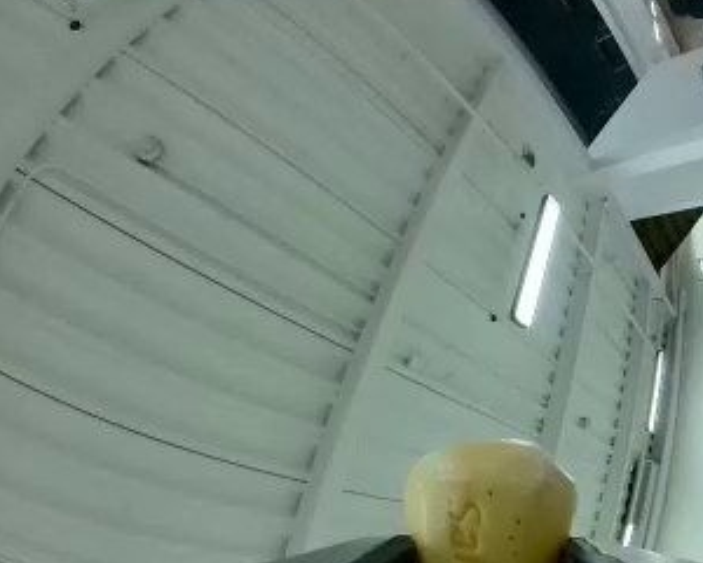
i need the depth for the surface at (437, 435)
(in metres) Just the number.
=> 2.048
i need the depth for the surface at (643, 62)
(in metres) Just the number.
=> 3.362
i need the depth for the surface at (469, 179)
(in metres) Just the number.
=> 2.639
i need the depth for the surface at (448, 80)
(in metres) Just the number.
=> 2.721
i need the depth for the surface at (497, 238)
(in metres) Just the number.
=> 2.698
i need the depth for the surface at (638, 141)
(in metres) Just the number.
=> 2.797
